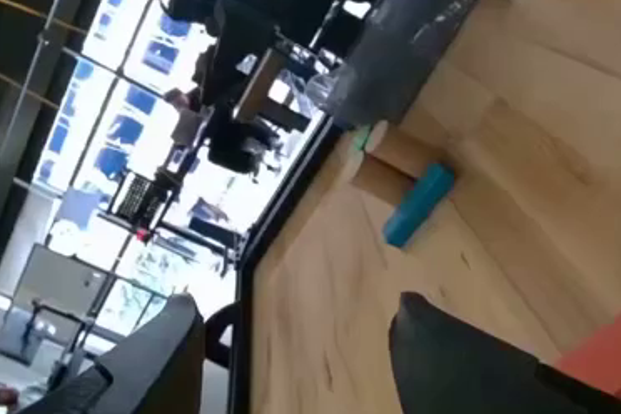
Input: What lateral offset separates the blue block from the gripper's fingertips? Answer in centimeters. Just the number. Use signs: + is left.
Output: -12.7
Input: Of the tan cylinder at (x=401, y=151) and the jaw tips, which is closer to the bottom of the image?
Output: the jaw tips
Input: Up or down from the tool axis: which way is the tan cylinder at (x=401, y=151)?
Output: down
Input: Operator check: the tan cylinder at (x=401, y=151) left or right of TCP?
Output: right
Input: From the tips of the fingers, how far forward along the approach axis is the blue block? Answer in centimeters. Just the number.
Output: 29.2
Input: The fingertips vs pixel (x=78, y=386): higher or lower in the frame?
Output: higher
